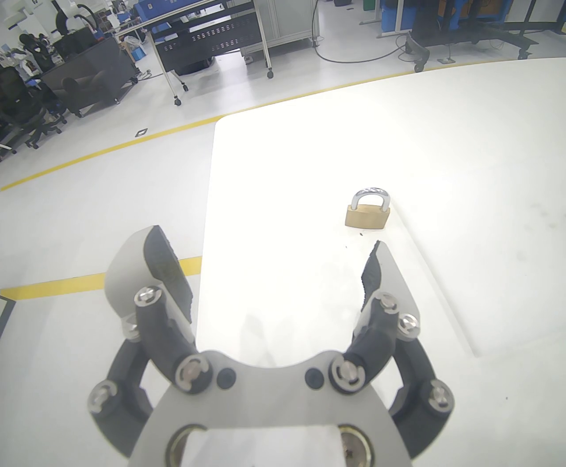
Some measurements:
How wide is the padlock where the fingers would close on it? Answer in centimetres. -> 4.6
